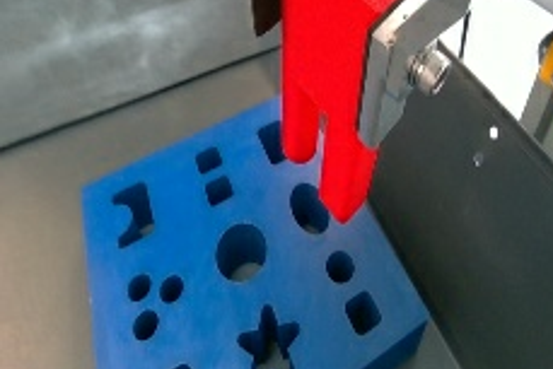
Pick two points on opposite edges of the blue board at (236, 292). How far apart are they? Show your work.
True span: about 22.9 cm
Endpoints: (97, 357), (377, 227)
Span in the image = sqrt((377 - 97)^2 + (357 - 227)^2) = 309 px
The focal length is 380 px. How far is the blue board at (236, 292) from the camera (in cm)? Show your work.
Distance from the camera = focal length * true span / span in the image = 380 * 22.9 / 309 = 28.2 cm
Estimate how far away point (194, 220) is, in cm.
33.3
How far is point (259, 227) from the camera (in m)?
0.328
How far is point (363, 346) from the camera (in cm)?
27.2
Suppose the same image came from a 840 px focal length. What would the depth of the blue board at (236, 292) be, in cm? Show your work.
Distance from the camera = focal length * true span / span in the image = 840 * 22.9 / 309 = 62.3 cm
